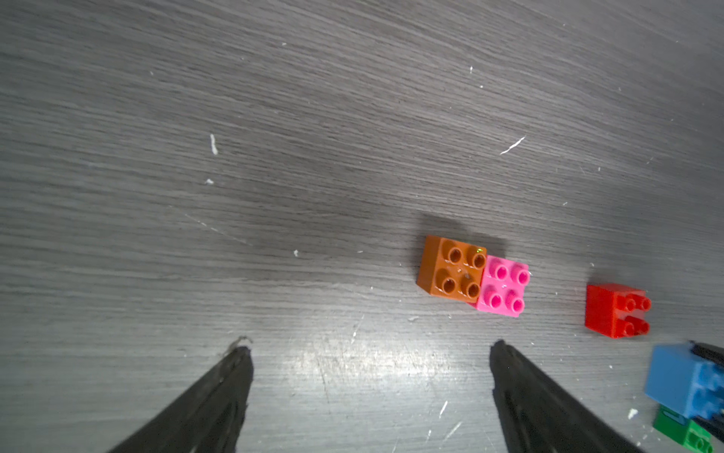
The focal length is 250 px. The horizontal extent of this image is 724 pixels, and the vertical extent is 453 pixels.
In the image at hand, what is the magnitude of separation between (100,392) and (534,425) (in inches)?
7.18

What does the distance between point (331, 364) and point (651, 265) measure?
0.272 meters

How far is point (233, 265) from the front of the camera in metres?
0.133

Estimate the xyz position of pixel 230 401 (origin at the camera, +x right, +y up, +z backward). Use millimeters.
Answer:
(-46, -57, -83)

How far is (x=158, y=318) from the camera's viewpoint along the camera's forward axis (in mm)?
125

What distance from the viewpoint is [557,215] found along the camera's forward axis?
0.186 m

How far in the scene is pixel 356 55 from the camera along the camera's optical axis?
0.480 ft

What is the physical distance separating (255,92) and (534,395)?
0.165m

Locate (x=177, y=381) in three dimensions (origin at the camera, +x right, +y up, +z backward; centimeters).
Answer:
(-9.7, -7.7, -12.7)

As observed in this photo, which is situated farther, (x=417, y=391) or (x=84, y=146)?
(x=417, y=391)

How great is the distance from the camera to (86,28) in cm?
11.5

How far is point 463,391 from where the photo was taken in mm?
170

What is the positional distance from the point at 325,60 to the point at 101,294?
156 mm

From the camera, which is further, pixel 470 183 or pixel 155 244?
pixel 470 183

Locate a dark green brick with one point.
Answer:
(681, 431)

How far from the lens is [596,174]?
19.5 centimetres

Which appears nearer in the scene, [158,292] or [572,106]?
[158,292]

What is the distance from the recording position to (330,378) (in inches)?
5.77
